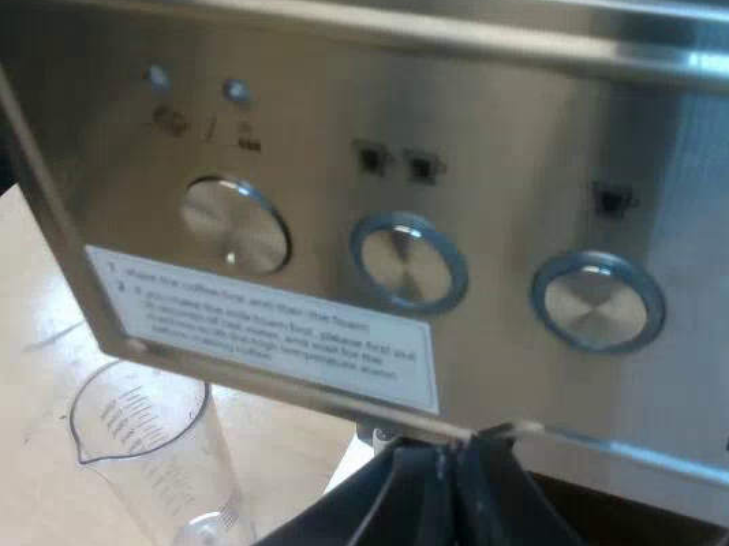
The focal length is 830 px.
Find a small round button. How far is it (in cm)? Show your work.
Location: (594, 298)
Opposite edges: (533, 301), (662, 301)
Apparent size = 662 - 533 = 129 px
Physical size: about 1.9 cm
Distance from the camera = focal length * physical size / apparent size = 830 * 1.9 / 129 = 12.2 cm
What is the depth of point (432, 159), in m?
0.114
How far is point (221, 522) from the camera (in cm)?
36.3
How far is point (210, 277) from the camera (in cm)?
14.9
